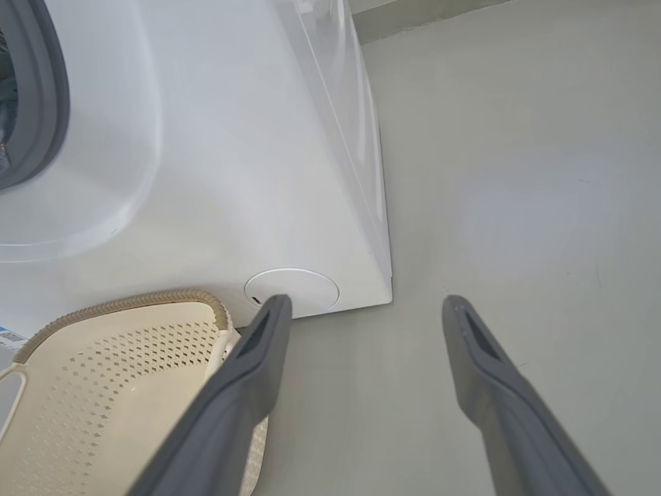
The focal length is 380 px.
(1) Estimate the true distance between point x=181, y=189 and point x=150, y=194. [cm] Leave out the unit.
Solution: 2.7
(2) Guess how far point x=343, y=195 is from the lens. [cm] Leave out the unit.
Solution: 31.8
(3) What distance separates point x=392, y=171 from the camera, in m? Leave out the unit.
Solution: 0.606
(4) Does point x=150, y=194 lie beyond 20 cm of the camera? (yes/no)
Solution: yes
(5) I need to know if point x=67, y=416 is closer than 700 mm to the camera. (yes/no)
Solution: yes
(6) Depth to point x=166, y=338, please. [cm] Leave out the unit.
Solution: 47.8
